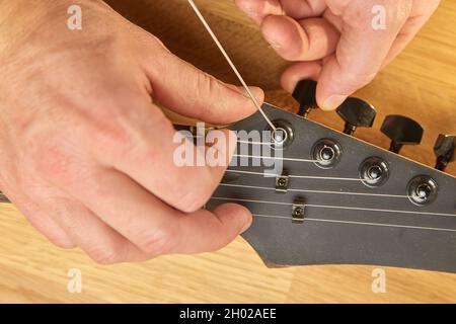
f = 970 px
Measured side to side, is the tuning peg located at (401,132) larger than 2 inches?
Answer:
no
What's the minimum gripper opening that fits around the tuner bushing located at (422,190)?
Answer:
~0.6 inches
